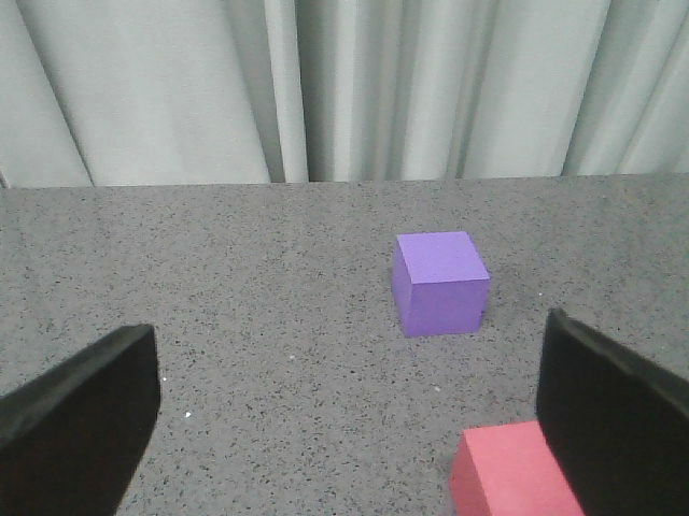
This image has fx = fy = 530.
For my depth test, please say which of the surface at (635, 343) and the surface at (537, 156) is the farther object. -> surface at (537, 156)
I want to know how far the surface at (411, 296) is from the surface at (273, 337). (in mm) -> 117
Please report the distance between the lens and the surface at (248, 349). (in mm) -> 415
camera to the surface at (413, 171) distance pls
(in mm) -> 629
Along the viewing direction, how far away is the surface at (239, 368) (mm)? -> 401
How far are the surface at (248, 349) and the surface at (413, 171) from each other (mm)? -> 314
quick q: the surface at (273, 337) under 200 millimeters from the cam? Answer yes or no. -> No
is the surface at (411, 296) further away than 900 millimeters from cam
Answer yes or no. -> No
